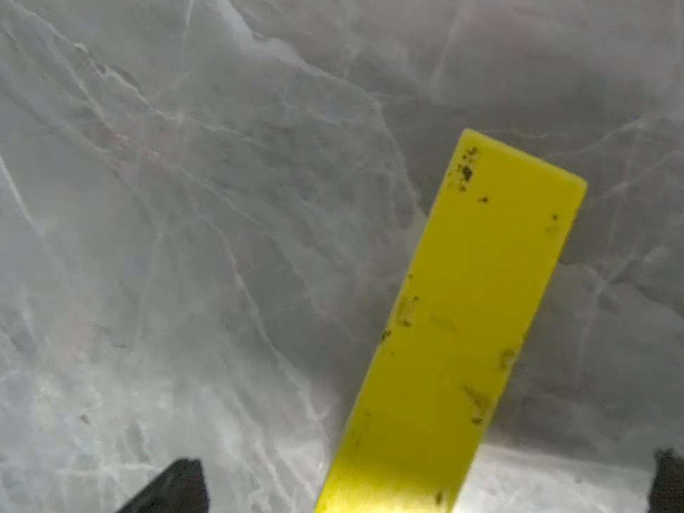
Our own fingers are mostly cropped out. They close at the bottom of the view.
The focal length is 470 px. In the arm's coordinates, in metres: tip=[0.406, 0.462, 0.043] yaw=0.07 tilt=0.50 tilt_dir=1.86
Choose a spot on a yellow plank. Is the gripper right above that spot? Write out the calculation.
Yellow plank: pixel (457, 338)
Where the gripper would land: (415, 465)
Offset right in the picture ≈ 0.009 m
Offset up in the picture ≈ 0.026 m
Picture right, in the arm's axes = (cos(yaw), sin(yaw)) = (cos(0.07), sin(0.07)) = (0.998, 0.070)
Picture up, in the arm's axes = (-sin(yaw), cos(yaw)) = (-0.070, 0.998)
Move = offset right × picture right + offset up × picture up = 0.009 × (0.998, 0.070) + 0.026 × (-0.070, 0.998) = (0.007, 0.027) m
Goal = tip + move = (0.406, 0.462) + (0.007, 0.027) = (0.413, 0.489) m
Distance to move = √(0.007² + 0.027²) = 0.028 m
Lined up (within 0.02 m)? 0.028 ≥ 0.02, so no
